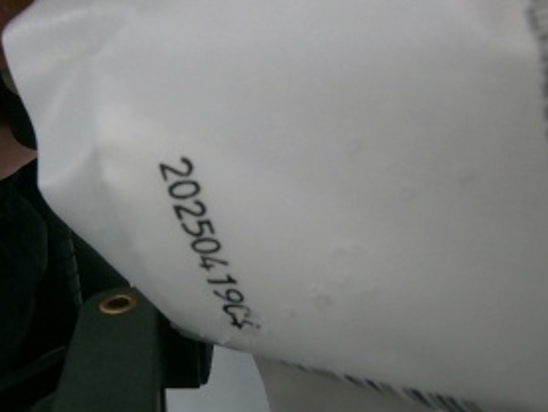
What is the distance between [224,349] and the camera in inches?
8.98

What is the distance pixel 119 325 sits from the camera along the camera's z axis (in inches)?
3.01

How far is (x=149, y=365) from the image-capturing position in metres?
0.07

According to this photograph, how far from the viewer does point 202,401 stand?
215 millimetres

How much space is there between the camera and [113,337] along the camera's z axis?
0.242 ft

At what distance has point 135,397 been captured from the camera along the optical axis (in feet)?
0.21
